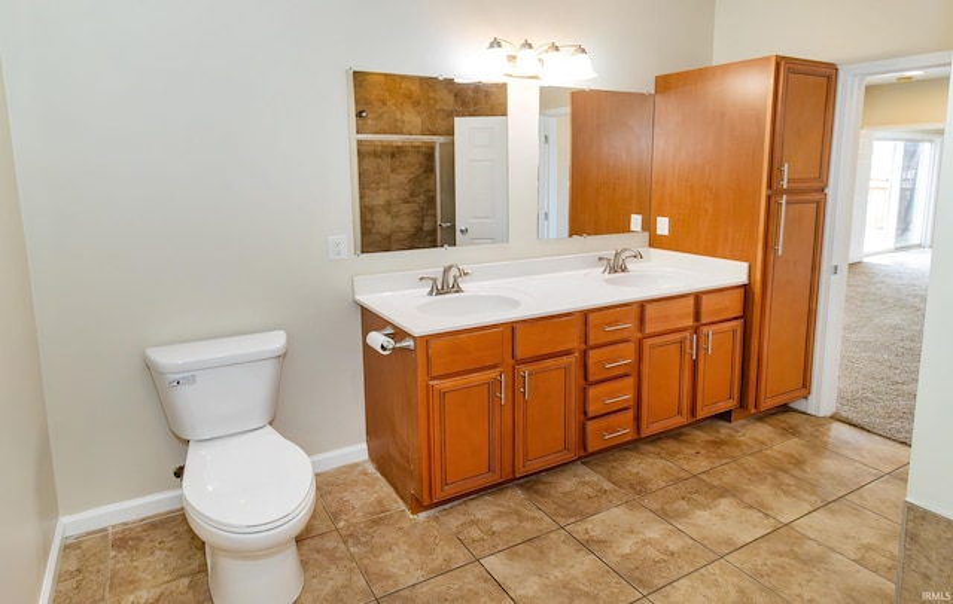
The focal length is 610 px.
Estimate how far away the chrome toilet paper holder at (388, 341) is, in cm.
242.6
